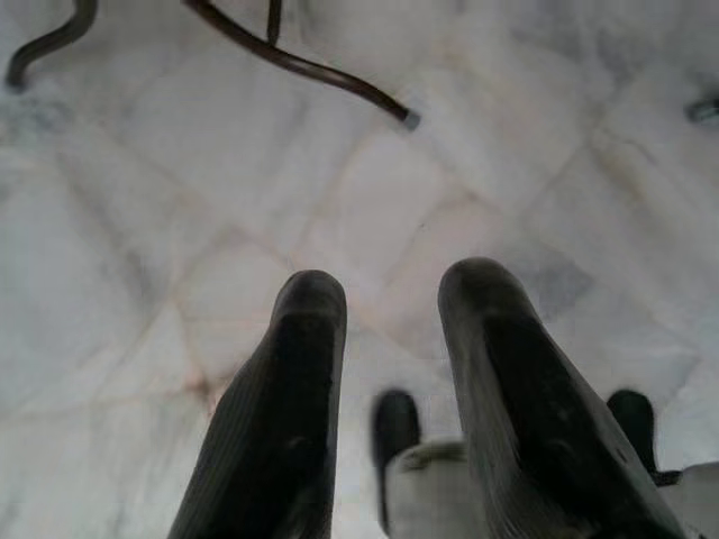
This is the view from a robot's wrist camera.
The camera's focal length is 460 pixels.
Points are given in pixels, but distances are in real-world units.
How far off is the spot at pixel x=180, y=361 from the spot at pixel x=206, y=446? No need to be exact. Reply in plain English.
Going straight from the spot at pixel x=206, y=446 to the spot at pixel x=180, y=361 covers 63 cm.
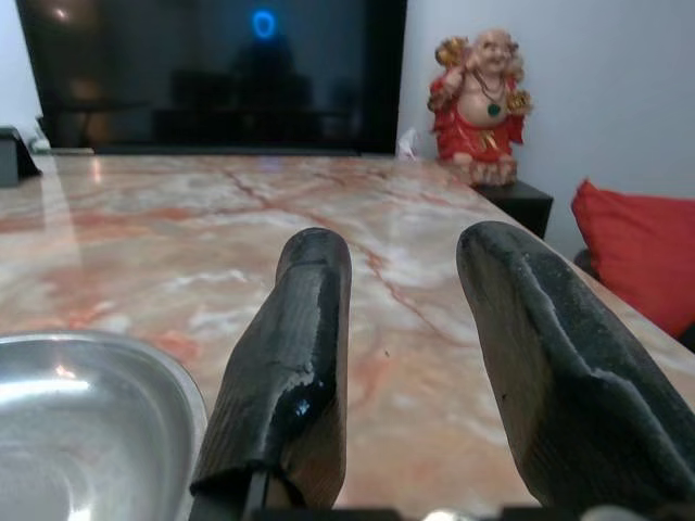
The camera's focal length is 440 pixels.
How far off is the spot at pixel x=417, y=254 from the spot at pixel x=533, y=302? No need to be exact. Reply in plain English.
Going straight from the spot at pixel x=533, y=302 to the spot at pixel x=417, y=254 covers 34 cm.
